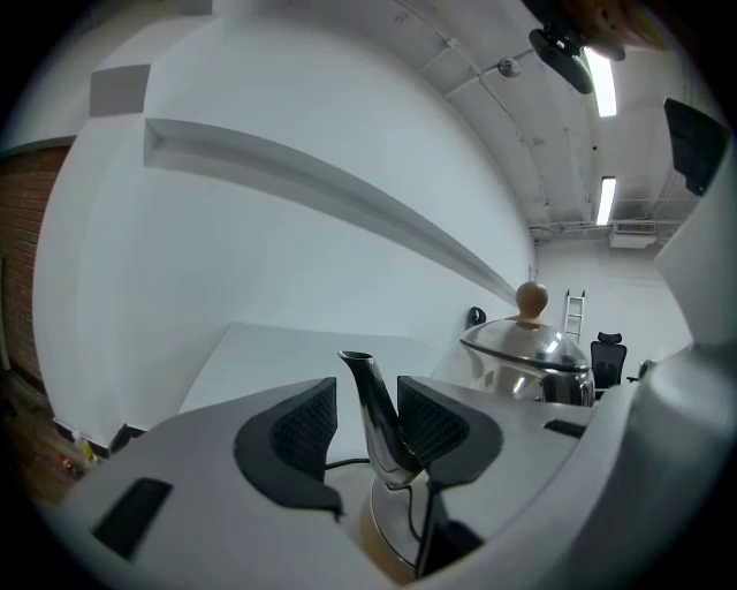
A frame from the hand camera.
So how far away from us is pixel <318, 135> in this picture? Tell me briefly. Looking through the camera, pixel <318, 135> is about 0.582 m away.
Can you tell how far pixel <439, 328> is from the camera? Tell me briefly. The estimated depth of pixel <439, 328> from the camera is 1.350 m.
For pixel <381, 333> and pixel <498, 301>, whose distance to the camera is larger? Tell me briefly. Between pixel <381, 333> and pixel <498, 301>, the one lying at greater depth is pixel <498, 301>.
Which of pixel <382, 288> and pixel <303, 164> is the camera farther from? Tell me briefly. Of the pair pixel <382, 288> and pixel <303, 164>, the one farther out is pixel <382, 288>.
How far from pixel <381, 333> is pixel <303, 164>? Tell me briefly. Pixel <303, 164> and pixel <381, 333> sit about 0.979 m from each other.
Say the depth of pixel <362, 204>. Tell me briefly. The camera sees pixel <362, 204> at a depth of 0.892 m.
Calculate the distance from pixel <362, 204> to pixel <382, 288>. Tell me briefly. Measured point to point, pixel <362, 204> and pixel <382, 288> are 0.491 m apart.
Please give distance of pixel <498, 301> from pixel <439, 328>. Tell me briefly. As the crow flies, pixel <498, 301> to pixel <439, 328> is 1.409 m.
